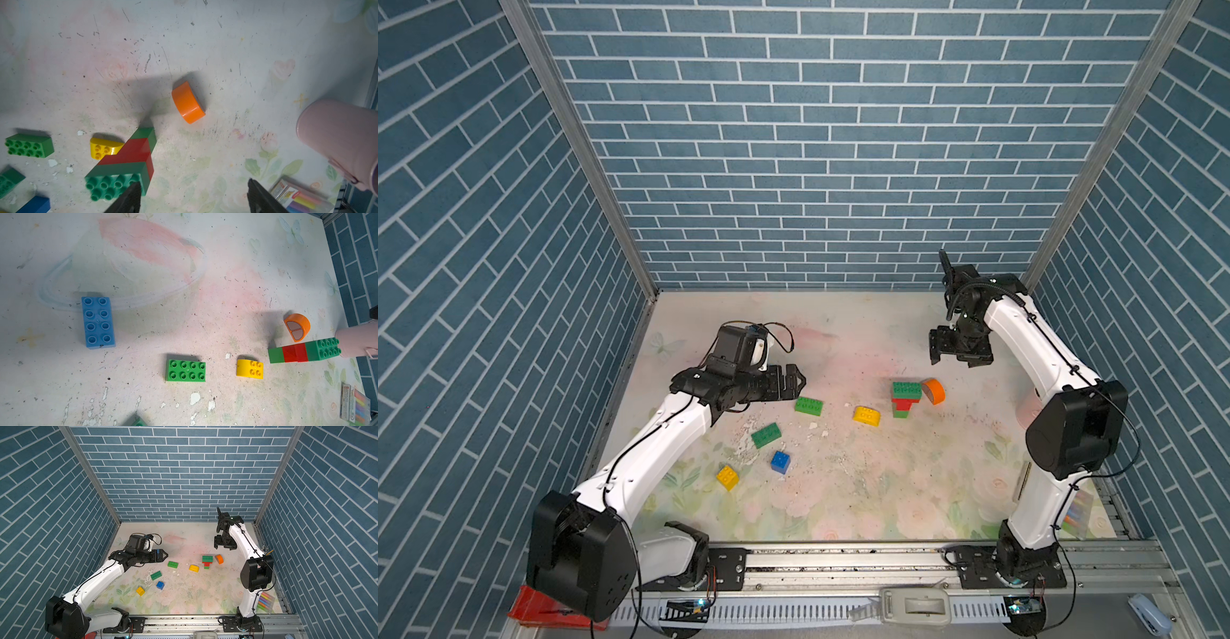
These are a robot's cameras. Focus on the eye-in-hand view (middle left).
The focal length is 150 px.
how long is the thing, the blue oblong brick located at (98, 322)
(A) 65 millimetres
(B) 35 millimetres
A
